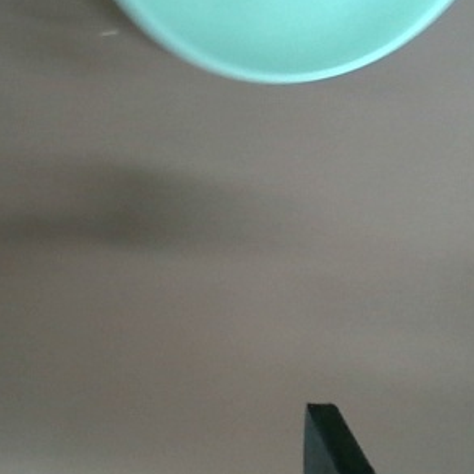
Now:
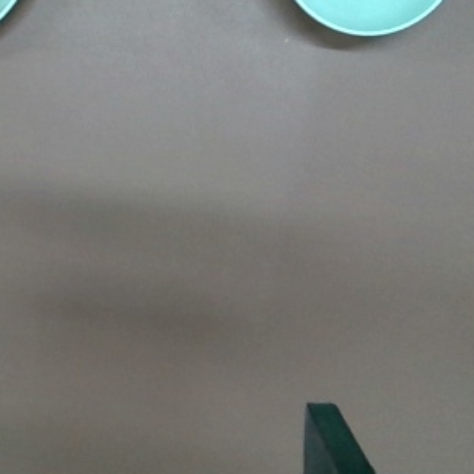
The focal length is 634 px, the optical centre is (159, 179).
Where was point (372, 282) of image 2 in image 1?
[223, 426]
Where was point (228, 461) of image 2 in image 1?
out of view
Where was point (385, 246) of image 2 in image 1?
[250, 381]
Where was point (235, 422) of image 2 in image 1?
out of view
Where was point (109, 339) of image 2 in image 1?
out of view
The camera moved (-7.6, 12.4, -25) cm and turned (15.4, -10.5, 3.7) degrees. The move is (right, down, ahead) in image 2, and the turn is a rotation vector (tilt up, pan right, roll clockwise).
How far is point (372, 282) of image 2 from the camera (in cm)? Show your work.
In image 1: (223, 426)
Lens distortion: small
Corrected for the turn = (223, 426) rotated by (-15.4, 10.5, -3.7) degrees = (392, 658)
Shift in y = 658 - 282 = 376 px
Pixels from centre = 658 - 179 = 479 px
Depth = (focal length · move down - pixels from centre · move ahead) / shift = (634 · 12.4 - 479 · (-25)) / 376 = (7861.6 - (-11975)) / 376 = 19836.6 / 376 = 52.8 cm
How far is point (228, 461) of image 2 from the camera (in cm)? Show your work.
In image 1: out of view, so can't triangulate
Estimated depth ≈ 55.0 cm
